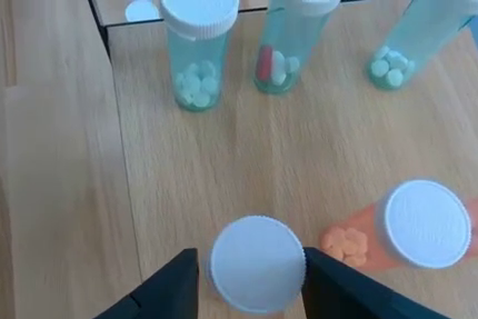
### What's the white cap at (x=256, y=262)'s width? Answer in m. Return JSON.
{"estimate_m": 0.026}

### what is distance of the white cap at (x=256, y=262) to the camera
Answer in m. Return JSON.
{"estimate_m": 0.099}

